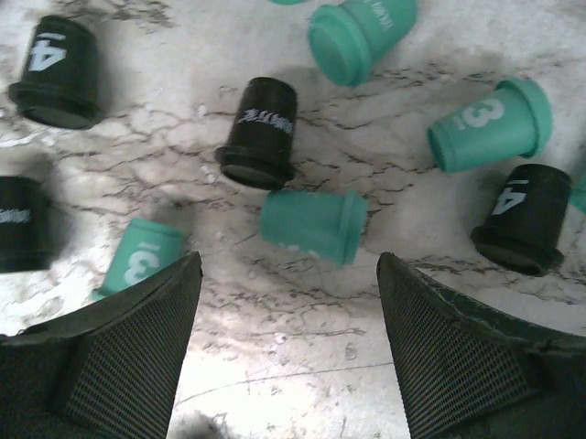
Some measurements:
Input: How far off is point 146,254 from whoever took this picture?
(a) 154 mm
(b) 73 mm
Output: a
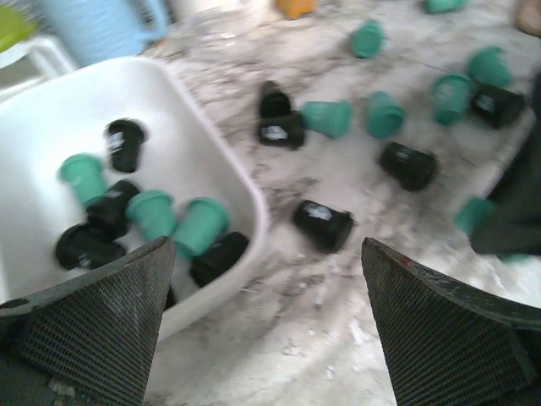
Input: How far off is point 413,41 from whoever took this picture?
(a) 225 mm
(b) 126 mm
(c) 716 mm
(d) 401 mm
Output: d
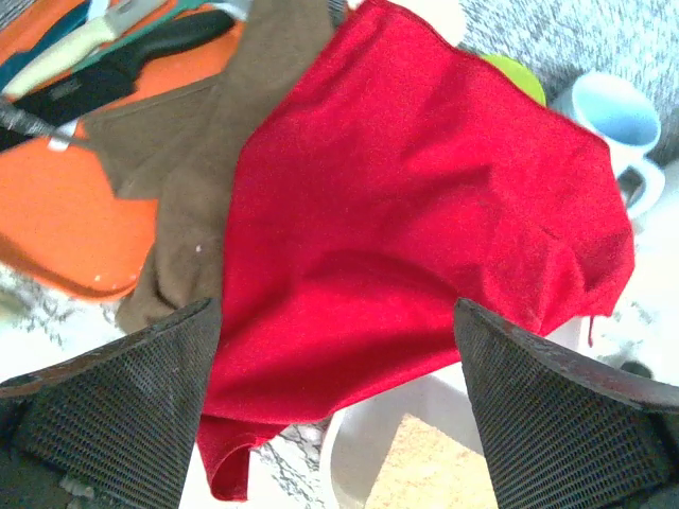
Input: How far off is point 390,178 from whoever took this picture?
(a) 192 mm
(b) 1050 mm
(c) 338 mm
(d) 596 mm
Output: c
